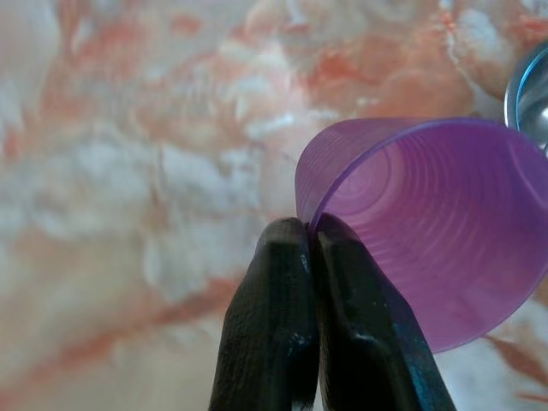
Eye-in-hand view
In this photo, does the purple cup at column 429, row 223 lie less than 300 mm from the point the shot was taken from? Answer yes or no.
Yes

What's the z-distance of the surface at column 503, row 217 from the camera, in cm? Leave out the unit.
12.0

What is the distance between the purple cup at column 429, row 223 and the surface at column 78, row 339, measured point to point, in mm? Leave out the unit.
207

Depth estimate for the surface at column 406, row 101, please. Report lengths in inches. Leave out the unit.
10.4

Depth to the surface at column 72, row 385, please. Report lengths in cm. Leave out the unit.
19.9

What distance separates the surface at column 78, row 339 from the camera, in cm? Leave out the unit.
20.6

